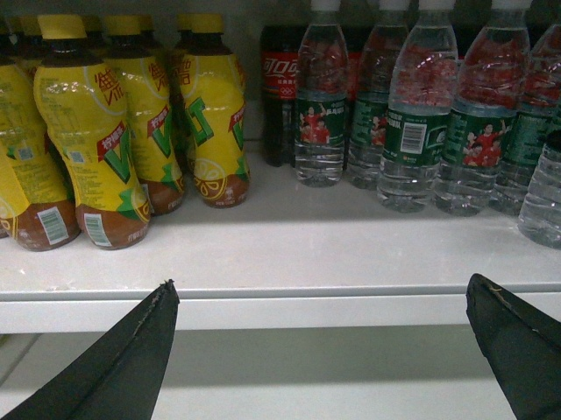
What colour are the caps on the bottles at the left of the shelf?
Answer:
The caps are yellow.
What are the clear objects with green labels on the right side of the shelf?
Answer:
Plastic water bottles
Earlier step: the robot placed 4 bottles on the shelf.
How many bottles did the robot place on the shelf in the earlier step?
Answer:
4 bottles
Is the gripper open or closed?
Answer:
The gripper is open.
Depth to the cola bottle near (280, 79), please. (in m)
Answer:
0.456 meters
